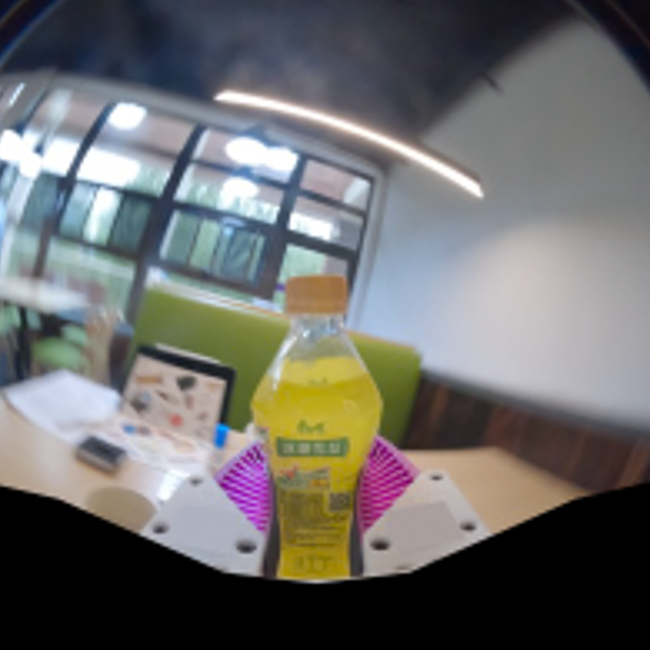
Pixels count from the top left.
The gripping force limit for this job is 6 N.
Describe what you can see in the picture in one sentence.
A bottle of yellow drink with an orange cap stands between my white and purple gripper fingers, with a table, an open laptop covered in stickers, a green seat back and large windows behind it.
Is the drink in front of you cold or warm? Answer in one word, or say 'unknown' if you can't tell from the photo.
Unknown
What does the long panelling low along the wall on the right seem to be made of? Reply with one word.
Wood
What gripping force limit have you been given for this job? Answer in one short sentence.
The gripping force limit is 6 N.
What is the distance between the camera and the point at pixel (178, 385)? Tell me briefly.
About 0.56 m from the camera.
